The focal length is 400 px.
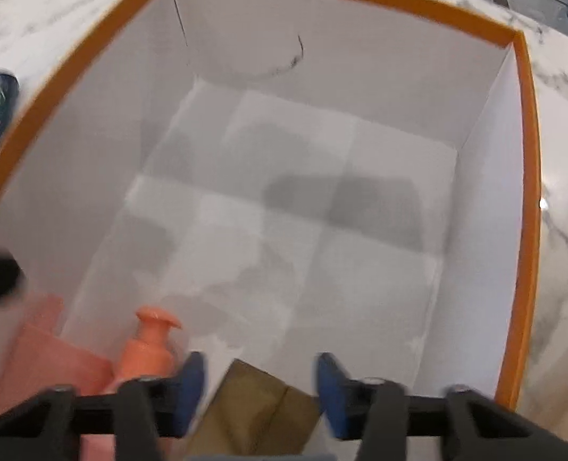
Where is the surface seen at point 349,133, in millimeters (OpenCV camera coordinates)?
(46, -68, 272)

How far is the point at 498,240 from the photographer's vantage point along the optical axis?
0.152m

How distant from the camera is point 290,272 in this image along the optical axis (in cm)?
23.2

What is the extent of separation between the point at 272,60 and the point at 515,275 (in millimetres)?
205

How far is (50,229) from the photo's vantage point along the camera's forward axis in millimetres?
187

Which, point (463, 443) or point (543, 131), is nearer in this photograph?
point (463, 443)

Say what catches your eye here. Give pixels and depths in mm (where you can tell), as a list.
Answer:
- olive-brown packet (258,416)
- pink carton (40,363): 161 mm
- orange-rimmed box (529,134): 141 mm
- orange pump bottle (149,347): 183 mm

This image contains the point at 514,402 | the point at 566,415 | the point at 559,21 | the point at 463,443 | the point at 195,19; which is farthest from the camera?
the point at 559,21

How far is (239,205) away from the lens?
251mm

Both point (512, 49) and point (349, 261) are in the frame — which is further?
point (349, 261)

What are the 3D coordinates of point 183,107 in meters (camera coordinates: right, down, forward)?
(-0.075, -0.095, 0.287)

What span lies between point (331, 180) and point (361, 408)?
18.4cm

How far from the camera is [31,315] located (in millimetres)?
181

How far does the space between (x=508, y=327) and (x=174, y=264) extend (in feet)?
0.612

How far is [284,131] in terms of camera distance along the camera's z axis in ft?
0.898

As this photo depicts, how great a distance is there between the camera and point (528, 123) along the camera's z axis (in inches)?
5.68

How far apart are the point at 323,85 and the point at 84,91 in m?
0.155

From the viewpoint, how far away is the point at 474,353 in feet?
0.451
